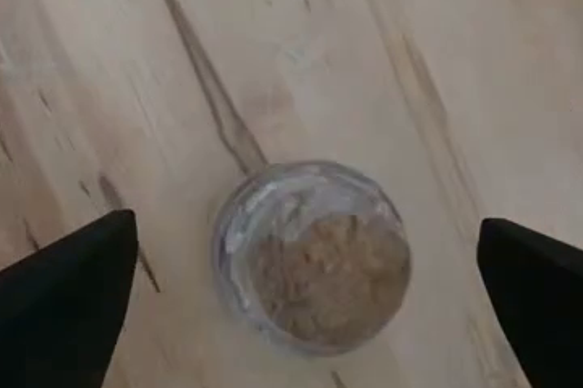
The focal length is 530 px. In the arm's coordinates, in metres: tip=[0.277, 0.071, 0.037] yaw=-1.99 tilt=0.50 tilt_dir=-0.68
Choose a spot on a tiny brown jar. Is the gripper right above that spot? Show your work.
Tiny brown jar: pixel (311, 257)
Where the gripper would land: (312, 237)
Offset right in the image ~ -0.003 m
Offset up in the image ~ -0.003 m
Image right, in the arm's axes = (cos(yaw), sin(yaw)) = (cos(-1.99), sin(-1.99)) = (-0.407, -0.913)
Image up, in the arm's axes = (-sin(yaw), cos(yaw)) = (0.913, -0.407)
Move = offset right * image right + offset up * image up = -0.003 * (-0.407, -0.913) + (-0.003) * (0.913, -0.407) = (-0.002, 0.004) m
Target = tip + move = (0.277, 0.071) + (-0.002, 0.004) = (0.275, 0.075) m
Length of the move = sqrt((-0.002)**2 + 0.004**2) = 0.004 m
Lined up (within 0.02 m)? 0.004 < 0.02, so yes
